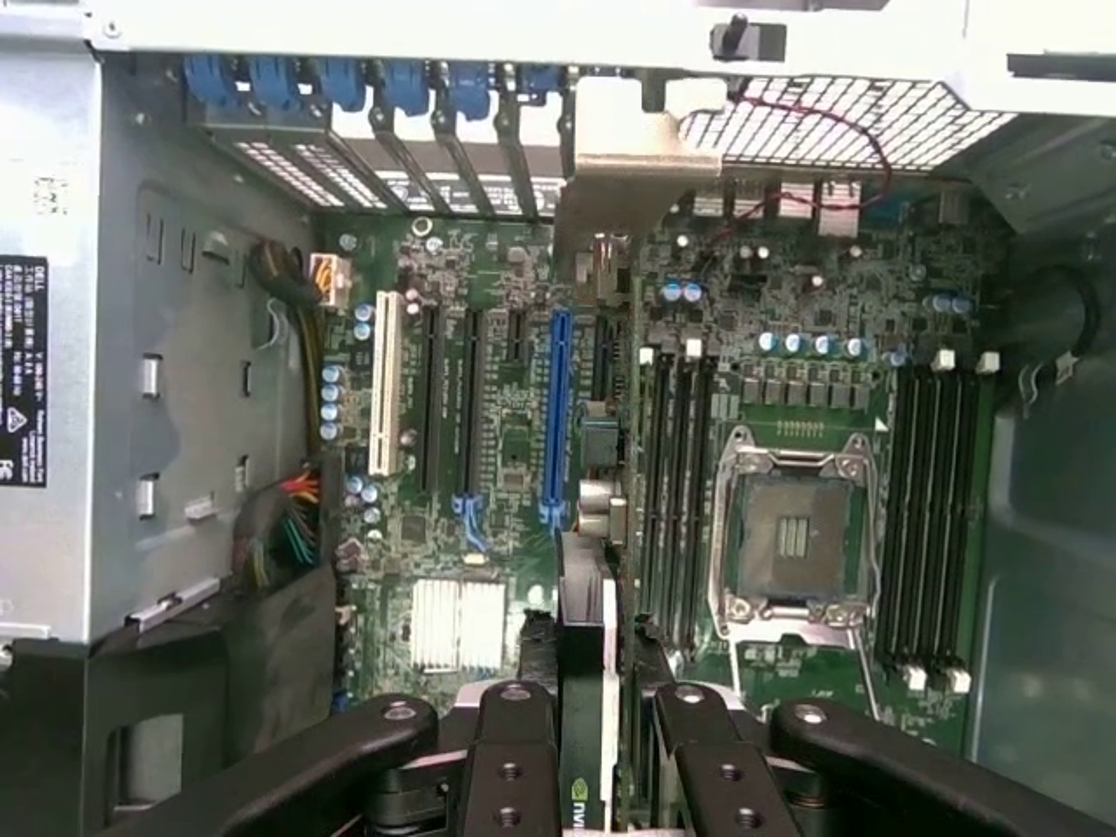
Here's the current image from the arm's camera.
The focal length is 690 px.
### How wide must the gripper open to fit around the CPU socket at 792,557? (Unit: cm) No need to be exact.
About 8cm, judging by the image.

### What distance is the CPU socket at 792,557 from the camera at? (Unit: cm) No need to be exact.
Maybe 33cm.

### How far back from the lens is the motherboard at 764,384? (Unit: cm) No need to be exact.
Close to 32cm.

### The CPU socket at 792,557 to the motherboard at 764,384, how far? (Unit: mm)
approx 84mm

